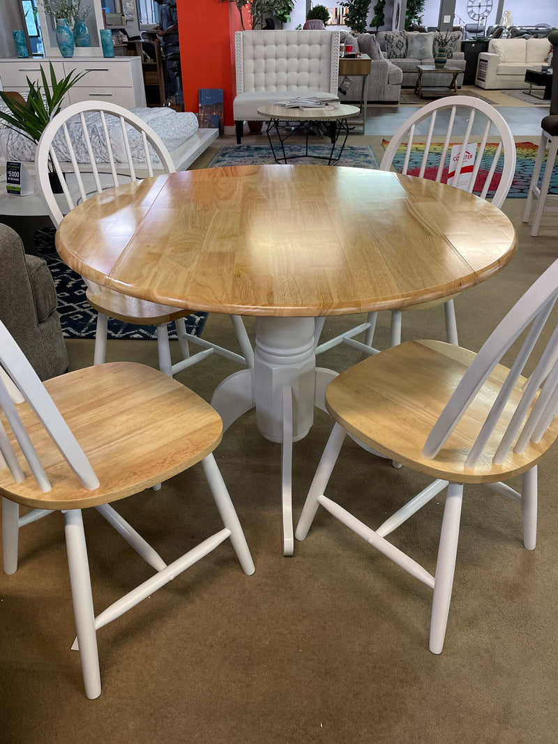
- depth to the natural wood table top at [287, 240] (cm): 167
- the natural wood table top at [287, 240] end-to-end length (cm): 100
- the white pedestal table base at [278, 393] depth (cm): 202
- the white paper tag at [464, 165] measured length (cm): 14
